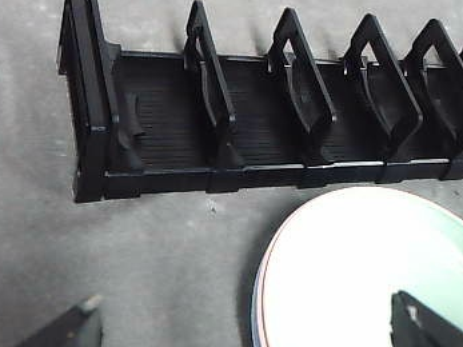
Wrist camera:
Q1. How far is it, along the gripper's heading, from the fingertips to the black dish rack at pixel [318, 106]?
A1. 11.5 in.

Q2. What is the lateral distance, with direction, from the gripper tips to the black dish rack at pixel [318, 106]?
A2. Right: 1.8 in.

